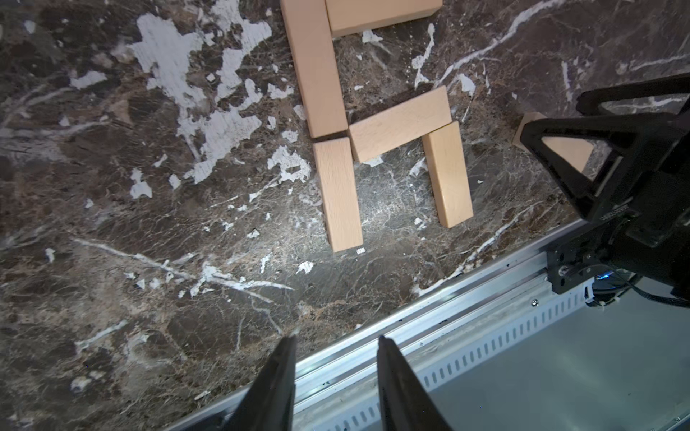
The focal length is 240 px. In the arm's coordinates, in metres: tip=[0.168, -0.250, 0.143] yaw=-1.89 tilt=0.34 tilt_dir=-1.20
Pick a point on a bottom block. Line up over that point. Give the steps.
Bottom block: pixel (331, 151)
Going straight down, the gripper lands at: (299, 237)
Gap right in the picture ≈ 0.026 m
Gap up in the picture ≈ 0.070 m
Picture right, in the arm's axes = (cos(yaw), sin(yaw)) = (cos(-1.89), sin(-1.89)) = (-0.314, -0.949)
Picture up, in the arm's axes = (-sin(yaw), cos(yaw)) = (0.949, -0.314)
Move = gap right * picture right + gap up * picture up = 0.026 * (-0.314, -0.949) + 0.070 * (0.949, -0.314) = (0.058, -0.047) m
New position = tip + move = (0.168, -0.250) + (0.058, -0.047) = (0.226, -0.297) m
Length of the move = sqrt(0.058^2 + (-0.047)^2) = 0.075 m
Lined up to begin with (within 0.02 m)? 0.075 >= 0.02, so no
